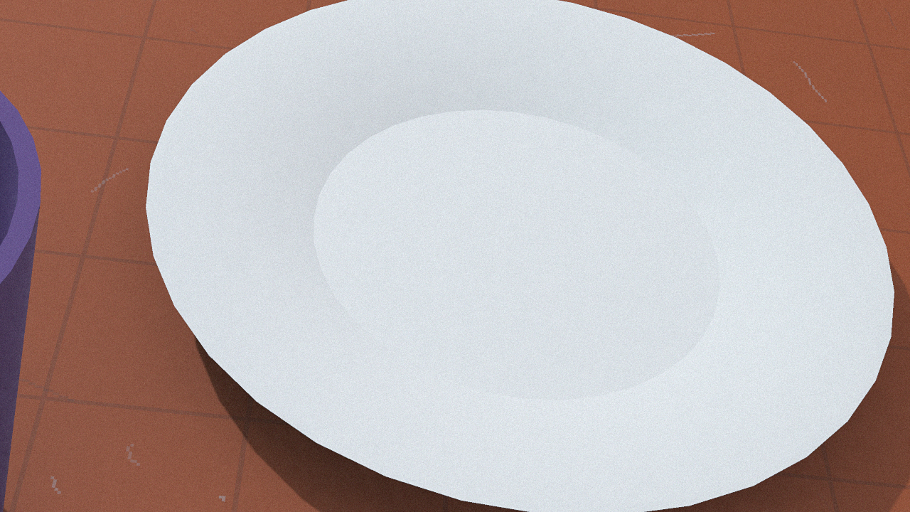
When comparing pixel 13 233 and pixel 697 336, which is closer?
pixel 13 233

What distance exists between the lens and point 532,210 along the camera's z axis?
1.093 ft

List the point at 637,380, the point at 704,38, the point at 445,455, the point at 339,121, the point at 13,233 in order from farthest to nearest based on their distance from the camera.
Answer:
1. the point at 704,38
2. the point at 339,121
3. the point at 637,380
4. the point at 445,455
5. the point at 13,233

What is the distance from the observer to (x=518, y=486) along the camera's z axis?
0.264 meters

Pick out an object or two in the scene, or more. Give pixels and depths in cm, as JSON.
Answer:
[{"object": "plate", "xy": [520, 253], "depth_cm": 32.2}]

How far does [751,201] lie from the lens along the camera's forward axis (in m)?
0.338

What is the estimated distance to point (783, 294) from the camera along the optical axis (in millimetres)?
317

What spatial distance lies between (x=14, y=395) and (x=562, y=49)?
190 mm

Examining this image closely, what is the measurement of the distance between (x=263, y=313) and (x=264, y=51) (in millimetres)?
82

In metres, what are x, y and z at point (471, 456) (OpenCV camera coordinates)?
(0.003, 0.037, 0.269)

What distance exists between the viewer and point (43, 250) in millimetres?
307

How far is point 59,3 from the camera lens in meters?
0.369

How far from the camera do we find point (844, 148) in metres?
0.374

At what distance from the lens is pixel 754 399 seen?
291mm

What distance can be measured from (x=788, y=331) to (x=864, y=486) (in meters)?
0.035

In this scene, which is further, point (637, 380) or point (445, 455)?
point (637, 380)

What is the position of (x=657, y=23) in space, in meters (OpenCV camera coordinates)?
(0.056, -0.064, 0.402)

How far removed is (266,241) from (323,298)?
0.017m
